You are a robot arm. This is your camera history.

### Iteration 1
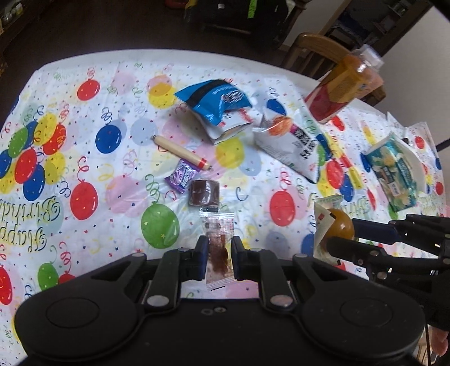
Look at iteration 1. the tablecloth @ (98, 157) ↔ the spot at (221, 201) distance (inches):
6.8

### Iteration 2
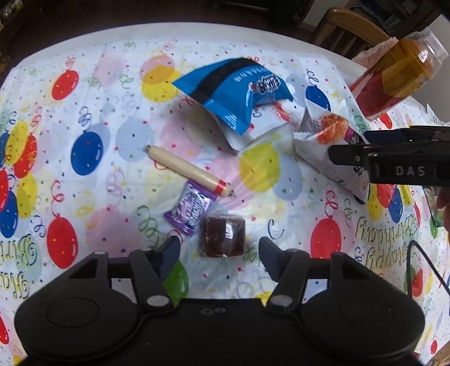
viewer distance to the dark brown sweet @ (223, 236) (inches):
6.3
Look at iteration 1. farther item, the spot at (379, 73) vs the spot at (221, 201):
spot at (379, 73)
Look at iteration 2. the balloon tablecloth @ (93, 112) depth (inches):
7.1

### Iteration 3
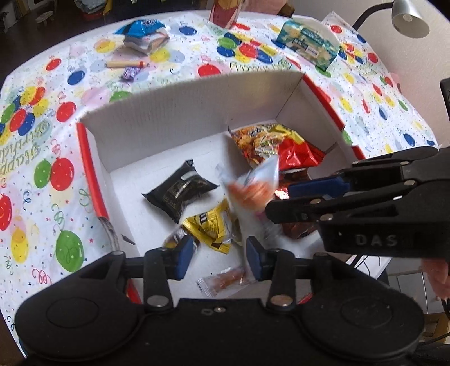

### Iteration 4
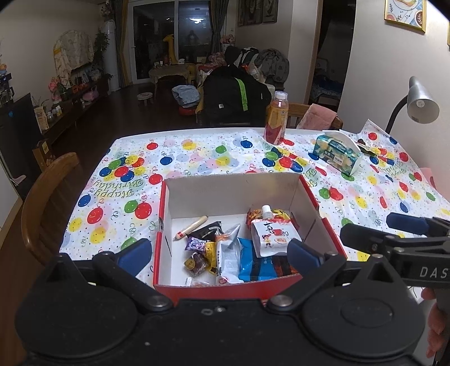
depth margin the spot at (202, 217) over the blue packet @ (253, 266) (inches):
5.5
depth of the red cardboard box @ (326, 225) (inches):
12.6
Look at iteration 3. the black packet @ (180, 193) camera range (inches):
8.8
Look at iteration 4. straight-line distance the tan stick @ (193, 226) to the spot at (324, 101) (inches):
144.7
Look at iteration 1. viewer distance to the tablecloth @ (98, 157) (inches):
9.3
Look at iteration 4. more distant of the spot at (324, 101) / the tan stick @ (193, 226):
spot at (324, 101)
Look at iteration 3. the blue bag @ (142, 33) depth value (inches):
10.9
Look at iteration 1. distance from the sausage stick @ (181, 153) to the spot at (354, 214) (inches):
12.4
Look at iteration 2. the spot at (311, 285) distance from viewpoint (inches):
7.3
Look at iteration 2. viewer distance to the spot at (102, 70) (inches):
7.5
